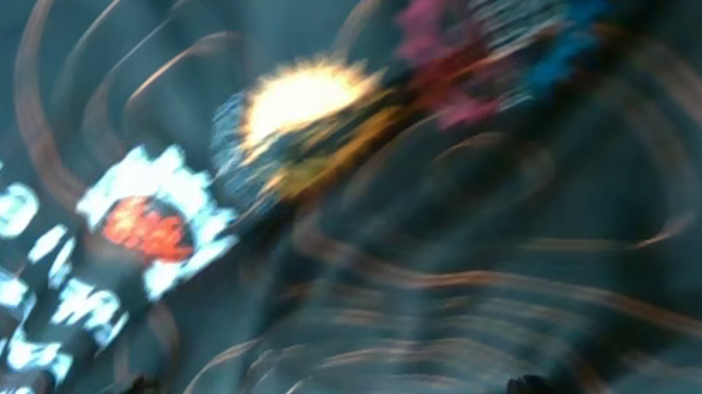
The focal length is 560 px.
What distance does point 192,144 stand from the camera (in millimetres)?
140

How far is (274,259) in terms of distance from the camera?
0.504 ft

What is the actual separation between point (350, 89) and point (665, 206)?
0.253 feet

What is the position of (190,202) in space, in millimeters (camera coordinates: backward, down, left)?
(-149, 2, 43)

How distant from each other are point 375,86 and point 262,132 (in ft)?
0.100

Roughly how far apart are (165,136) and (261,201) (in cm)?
3.0

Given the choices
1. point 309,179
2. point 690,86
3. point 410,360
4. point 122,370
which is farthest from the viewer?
point 122,370

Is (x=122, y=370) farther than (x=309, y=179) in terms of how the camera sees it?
Yes

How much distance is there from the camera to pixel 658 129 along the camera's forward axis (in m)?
0.121

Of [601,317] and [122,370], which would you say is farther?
[122,370]

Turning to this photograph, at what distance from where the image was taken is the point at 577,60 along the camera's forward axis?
4.61 inches

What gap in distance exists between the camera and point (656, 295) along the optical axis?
14.1cm

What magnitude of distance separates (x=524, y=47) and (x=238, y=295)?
0.102 meters

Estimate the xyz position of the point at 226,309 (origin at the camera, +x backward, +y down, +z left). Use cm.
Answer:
(-16.5, 3.4, 3.7)

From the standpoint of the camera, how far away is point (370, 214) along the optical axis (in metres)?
0.142

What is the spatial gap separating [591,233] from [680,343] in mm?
42

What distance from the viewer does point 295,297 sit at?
15.9 cm

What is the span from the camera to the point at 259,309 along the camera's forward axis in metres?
0.163

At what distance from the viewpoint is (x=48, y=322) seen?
181 mm

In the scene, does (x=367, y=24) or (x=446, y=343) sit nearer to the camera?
(x=367, y=24)

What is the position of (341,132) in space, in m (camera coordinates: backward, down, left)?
(-0.133, -0.015, 0.002)

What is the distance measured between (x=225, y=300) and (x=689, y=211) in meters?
0.123

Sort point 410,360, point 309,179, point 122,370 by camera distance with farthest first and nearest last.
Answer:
1. point 122,370
2. point 410,360
3. point 309,179
